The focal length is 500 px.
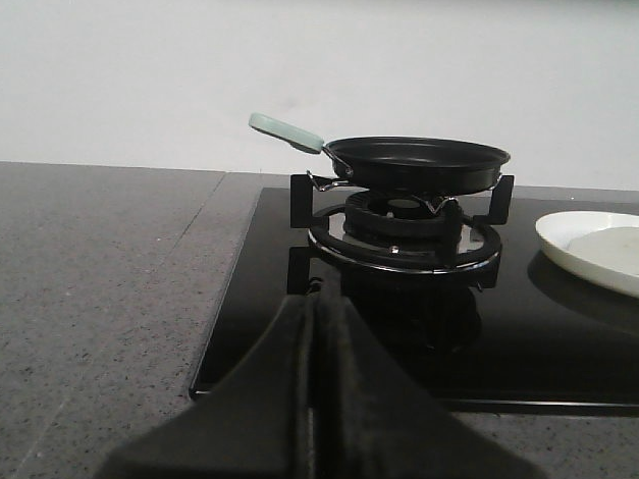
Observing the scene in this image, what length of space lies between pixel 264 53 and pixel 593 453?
0.59 meters

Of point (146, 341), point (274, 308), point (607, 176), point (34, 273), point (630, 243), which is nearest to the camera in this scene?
point (146, 341)

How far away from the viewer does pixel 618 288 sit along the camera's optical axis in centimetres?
37.7

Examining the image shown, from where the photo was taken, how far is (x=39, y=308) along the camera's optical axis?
0.33m

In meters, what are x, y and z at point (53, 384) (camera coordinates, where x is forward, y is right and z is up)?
(0.260, -0.135, -0.073)

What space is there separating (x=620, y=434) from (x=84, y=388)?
0.26 m

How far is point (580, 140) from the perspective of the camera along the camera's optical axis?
0.72 meters

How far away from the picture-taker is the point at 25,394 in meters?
0.25

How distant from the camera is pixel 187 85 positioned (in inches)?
26.60

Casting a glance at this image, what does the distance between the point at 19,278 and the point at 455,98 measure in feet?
1.86

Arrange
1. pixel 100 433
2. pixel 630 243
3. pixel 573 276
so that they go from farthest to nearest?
pixel 630 243 → pixel 573 276 → pixel 100 433

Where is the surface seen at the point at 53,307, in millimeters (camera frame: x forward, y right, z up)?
(335, -175, -44)

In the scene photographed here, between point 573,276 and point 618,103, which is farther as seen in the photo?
point 618,103

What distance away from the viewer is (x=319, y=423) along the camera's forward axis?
0.311 ft

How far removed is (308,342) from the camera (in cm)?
9.9

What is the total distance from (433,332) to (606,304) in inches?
5.74

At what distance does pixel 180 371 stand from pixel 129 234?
0.23 metres

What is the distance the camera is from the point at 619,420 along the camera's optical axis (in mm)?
255

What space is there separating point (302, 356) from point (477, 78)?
26.78 inches

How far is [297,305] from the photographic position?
0.362 ft

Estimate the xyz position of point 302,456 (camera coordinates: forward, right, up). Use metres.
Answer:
(0.064, -0.002, -0.027)

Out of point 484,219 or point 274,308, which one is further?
point 484,219

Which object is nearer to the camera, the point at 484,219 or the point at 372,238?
the point at 372,238
